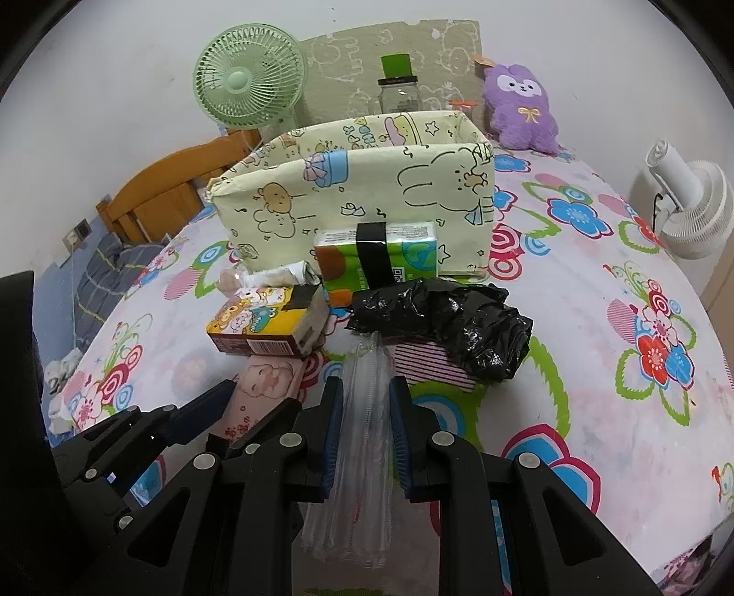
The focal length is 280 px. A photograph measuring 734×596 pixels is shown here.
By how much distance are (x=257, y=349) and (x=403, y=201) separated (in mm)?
125

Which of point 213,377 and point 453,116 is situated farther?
point 453,116

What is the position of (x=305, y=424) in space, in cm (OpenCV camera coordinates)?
(-1.9, 3.6, 8.7)

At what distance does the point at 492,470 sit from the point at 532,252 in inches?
7.69

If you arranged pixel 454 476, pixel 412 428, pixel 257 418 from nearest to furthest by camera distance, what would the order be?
pixel 454 476 → pixel 412 428 → pixel 257 418

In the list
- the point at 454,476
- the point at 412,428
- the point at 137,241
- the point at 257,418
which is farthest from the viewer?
the point at 137,241

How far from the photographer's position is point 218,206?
172 mm

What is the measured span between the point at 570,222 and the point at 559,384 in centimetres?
19.4

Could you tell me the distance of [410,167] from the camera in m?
0.139

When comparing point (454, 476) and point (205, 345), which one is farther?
point (205, 345)

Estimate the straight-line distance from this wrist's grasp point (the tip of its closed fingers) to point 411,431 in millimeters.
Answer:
48

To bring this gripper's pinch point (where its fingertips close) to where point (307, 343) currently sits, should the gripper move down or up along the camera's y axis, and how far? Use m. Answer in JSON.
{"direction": "up", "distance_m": 0.019}

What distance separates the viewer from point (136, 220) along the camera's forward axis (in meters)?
0.852

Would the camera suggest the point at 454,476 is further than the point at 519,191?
No

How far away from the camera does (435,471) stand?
0.069m

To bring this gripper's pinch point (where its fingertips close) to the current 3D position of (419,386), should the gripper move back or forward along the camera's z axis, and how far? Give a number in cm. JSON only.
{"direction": "forward", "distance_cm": 1.9}

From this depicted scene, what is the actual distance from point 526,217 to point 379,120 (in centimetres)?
17.9

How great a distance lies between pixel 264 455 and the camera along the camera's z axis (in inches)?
2.68

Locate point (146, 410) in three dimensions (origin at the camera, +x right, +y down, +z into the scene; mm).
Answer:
(-174, 76, 165)

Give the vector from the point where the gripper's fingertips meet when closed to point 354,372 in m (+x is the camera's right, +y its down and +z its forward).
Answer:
(-0.006, -0.007, 0.012)

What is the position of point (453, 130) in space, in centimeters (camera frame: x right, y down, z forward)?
(8.9, -18.3, 22.9)

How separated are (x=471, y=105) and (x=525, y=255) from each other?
395 millimetres

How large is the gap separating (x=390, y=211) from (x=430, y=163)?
0.040 metres

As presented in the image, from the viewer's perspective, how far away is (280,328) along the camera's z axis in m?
0.154

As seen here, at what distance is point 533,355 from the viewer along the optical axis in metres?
0.144

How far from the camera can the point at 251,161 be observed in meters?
0.214

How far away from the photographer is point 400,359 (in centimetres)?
16.2
